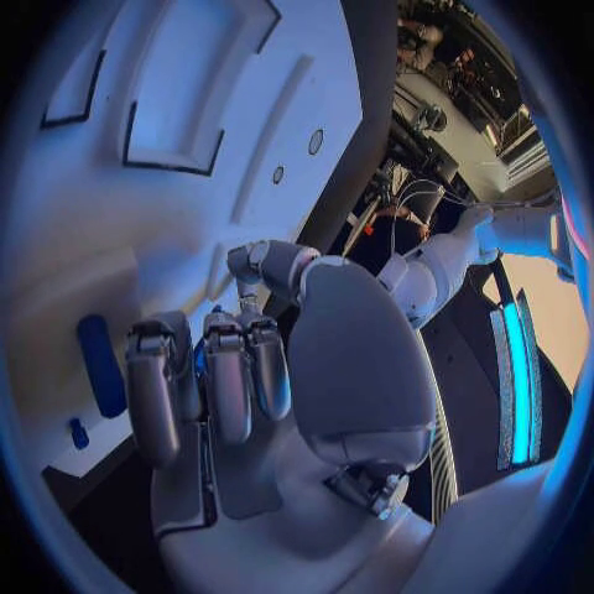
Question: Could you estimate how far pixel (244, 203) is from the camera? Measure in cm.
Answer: 12.2 centimetres.

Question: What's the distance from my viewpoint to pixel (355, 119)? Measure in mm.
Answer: 165 millimetres.

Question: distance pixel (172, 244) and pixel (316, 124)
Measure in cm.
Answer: 14.2 centimetres.

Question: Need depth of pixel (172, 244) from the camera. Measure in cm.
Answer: 8.8 centimetres.

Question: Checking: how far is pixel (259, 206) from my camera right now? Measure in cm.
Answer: 13.8 centimetres.

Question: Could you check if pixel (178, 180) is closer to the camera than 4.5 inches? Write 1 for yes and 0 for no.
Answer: 1

